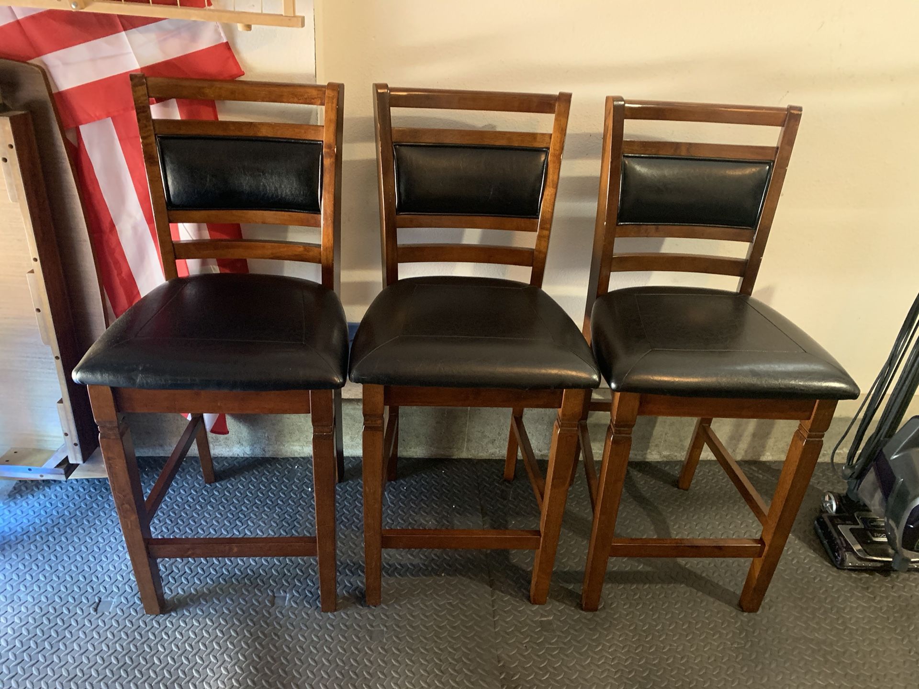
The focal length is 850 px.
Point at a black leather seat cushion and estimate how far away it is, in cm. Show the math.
Pixel: (224, 337)
Edge pixels: (86, 352), (345, 328)
Size in pixels = √((345 - 86)² + (352 - 328)²) = 260 px
Actual size ≈ 45.8 cm
Distance from the camera = focal length · actual size / size in pixels = 850 · 45.8 / 260 = 149.7 cm
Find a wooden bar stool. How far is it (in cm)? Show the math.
Pixel: (228, 313)
Edge pixels: (162, 611), (250, 82)
Size in pixels = √((250 - 162)² + (611 - 82)²) = 536 px
Actual size ≈ 102.1 cm
Distance from the camera = focal length · actual size / size in pixels = 850 · 102.1 / 536 = 161.9 cm
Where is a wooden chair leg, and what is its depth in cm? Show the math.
Pixel: (128, 495)
Edge pixels: (100, 387), (157, 613)
Size in pixels = √((157 - 100)² + (613 - 387)²) = 233 px
Actual size ≈ 43.3 cm
Distance from the camera = focal length · actual size / size in pixels = 850 · 43.3 / 233 = 158.0 cm
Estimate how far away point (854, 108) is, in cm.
187.8
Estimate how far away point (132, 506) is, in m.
1.59
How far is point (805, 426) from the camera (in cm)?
160.1
